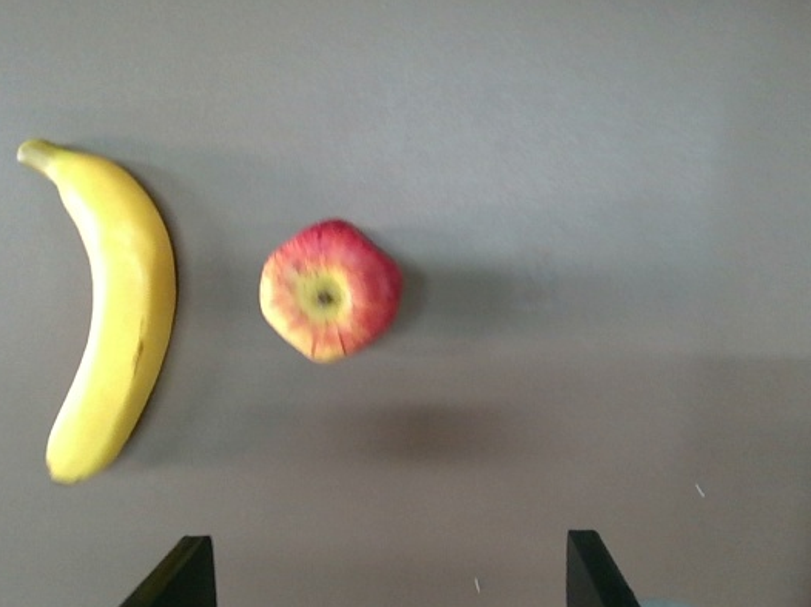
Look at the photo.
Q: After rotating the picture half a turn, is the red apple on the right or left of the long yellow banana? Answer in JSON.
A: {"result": "left"}
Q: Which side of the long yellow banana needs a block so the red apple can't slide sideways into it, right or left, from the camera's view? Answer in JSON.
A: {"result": "right"}
